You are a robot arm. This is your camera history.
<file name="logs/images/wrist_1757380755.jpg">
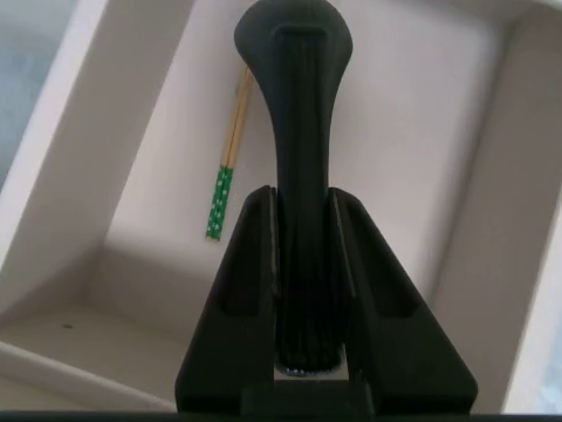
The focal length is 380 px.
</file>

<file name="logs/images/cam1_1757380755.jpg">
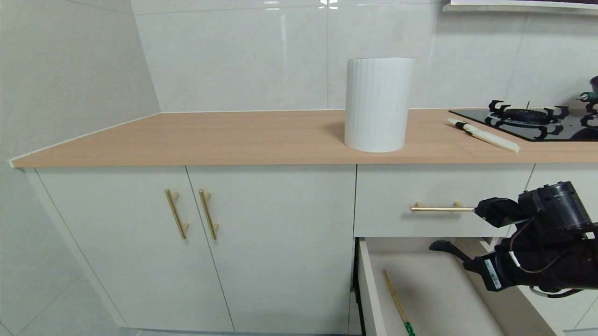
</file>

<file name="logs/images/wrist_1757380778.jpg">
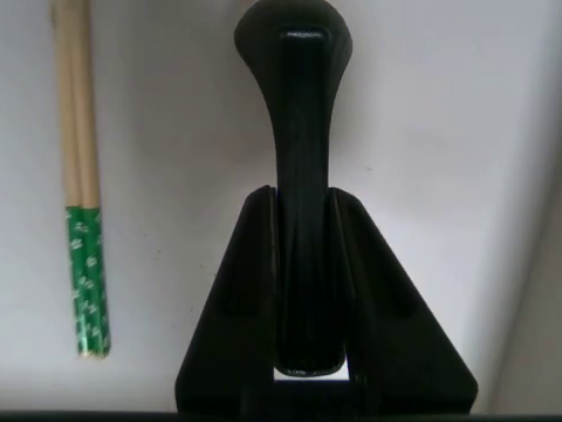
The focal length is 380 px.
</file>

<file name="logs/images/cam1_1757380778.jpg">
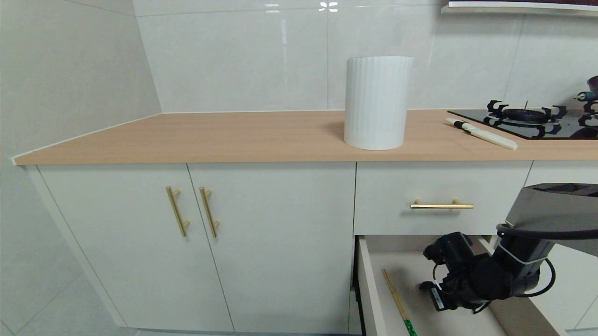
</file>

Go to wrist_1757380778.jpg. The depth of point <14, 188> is 18.6cm.
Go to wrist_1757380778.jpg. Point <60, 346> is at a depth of 20.8cm.
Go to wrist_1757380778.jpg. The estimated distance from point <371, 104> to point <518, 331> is 15.2cm.
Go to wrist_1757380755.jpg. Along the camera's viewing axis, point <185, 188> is 40.3cm out.
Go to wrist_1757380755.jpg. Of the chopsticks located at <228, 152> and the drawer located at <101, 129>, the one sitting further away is the chopsticks.
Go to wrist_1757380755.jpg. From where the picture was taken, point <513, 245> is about 29.1cm away.
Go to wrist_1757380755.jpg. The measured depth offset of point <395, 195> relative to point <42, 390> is 15.9cm.
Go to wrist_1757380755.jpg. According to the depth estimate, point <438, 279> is 38.1cm from the camera.
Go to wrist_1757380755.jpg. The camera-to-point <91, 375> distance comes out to 24.9cm.
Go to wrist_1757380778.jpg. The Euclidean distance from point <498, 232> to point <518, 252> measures 1.6cm.
